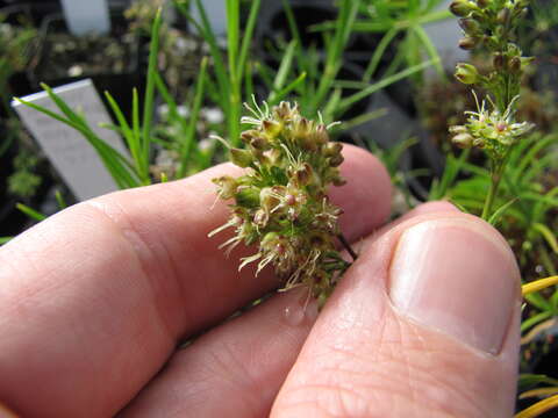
The real-world distance between the point at (40, 239) and the flower cluster at (286, 197) is approximately 4 cm.
The image puts the flower cluster at (286, 197) at a depth of 10 cm.
The camera's distance to the point at (40, 239) comes out to 11 cm.
The camera's distance to the point at (403, 269) comes out to 11 cm.
The Euclidean distance from the point at (403, 269) to the point at (57, 329) measures 5 cm.
Measured from the camera, the point at (30, 318) is 11 cm away.
